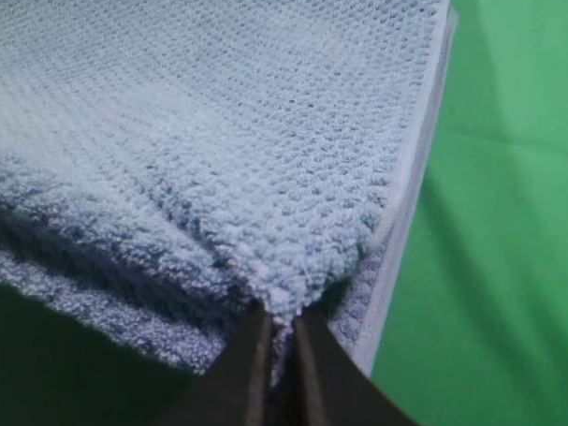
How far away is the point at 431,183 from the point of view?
314mm

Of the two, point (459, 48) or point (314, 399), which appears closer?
point (314, 399)

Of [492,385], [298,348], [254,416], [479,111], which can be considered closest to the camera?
[254,416]

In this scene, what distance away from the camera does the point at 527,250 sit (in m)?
0.296

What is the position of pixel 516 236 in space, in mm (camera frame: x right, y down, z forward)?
(148, 15, 299)

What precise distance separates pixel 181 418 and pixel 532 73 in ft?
1.130

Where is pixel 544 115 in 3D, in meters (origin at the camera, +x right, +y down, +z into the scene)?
(0.177, -0.066, 0.318)

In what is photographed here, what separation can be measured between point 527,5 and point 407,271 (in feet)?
0.721

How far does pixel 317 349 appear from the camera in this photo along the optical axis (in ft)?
0.305

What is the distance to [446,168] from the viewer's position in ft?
1.036

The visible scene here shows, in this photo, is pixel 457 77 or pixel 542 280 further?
pixel 457 77

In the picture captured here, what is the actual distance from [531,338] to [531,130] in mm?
137

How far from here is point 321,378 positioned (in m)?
0.083

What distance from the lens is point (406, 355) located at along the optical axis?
288 millimetres

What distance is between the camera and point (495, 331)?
28.5 centimetres

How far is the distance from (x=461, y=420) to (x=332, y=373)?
0.231 m

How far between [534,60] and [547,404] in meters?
0.227

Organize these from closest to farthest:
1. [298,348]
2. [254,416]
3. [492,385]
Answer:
[254,416]
[298,348]
[492,385]

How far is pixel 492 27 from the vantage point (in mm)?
340

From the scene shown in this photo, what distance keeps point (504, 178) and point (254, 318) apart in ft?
0.852

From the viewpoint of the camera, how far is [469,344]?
285 mm

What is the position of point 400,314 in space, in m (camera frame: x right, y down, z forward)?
(0.074, 0.064, 0.294)

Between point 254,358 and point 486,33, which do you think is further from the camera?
point 486,33
